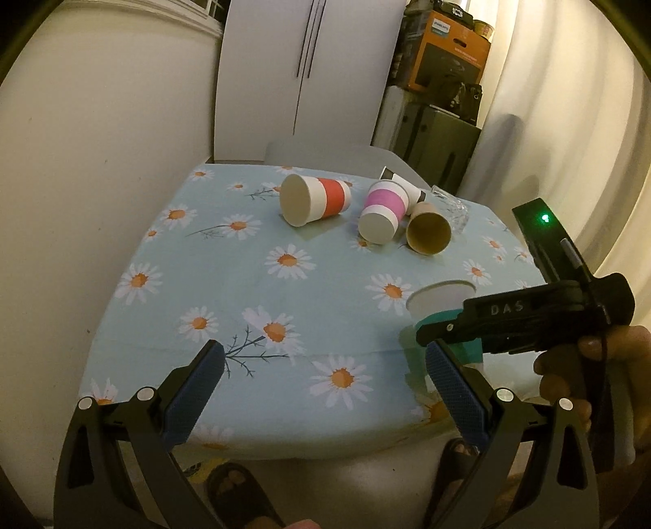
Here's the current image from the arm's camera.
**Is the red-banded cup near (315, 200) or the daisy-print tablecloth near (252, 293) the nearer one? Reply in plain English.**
The nearer one is the daisy-print tablecloth.

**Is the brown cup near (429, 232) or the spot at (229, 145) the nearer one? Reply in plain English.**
The nearer one is the brown cup near (429, 232).

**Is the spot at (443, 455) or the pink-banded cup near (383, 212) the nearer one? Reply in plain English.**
The nearer one is the pink-banded cup near (383, 212).

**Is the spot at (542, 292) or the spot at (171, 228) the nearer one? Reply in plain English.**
The nearer one is the spot at (542, 292).

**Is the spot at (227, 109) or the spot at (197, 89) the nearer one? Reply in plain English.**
The nearer one is the spot at (197, 89).

